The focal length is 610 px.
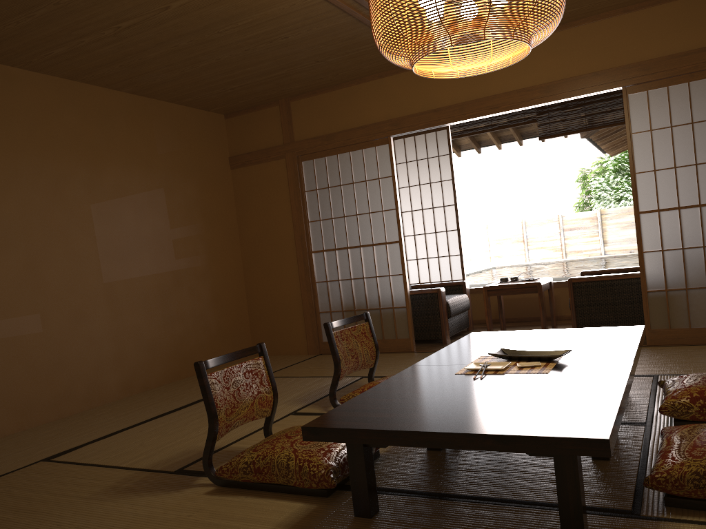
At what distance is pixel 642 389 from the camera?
341cm

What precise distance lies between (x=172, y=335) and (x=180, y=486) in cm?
284

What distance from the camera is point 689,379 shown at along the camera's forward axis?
115 inches

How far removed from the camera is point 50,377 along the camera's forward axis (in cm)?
433

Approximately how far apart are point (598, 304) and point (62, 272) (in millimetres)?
4205

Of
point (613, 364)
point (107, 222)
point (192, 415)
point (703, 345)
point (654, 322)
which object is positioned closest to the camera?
point (613, 364)

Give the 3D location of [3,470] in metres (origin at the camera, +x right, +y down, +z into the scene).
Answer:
(-1.85, 1.03, 3.23)

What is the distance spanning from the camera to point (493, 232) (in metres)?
12.9

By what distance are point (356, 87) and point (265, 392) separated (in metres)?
3.46

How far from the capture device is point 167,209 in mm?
5445

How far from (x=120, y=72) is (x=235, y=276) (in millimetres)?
2269

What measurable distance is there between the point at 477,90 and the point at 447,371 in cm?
305

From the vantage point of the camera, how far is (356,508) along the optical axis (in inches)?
85.3

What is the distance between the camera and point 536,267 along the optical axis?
10653 mm

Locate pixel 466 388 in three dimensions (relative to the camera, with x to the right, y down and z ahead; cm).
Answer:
(44, 44, 239)

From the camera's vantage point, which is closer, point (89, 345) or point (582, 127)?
point (89, 345)

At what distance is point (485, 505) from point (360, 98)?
13.7ft

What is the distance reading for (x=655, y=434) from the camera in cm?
267

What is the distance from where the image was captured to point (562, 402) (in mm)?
2049

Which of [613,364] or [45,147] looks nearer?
[613,364]

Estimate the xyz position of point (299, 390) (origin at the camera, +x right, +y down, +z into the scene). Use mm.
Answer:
(-384, 820, 4388)

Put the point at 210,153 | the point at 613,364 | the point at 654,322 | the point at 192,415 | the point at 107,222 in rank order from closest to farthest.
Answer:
1. the point at 613,364
2. the point at 192,415
3. the point at 107,222
4. the point at 210,153
5. the point at 654,322

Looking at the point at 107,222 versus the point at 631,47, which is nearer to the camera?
the point at 631,47
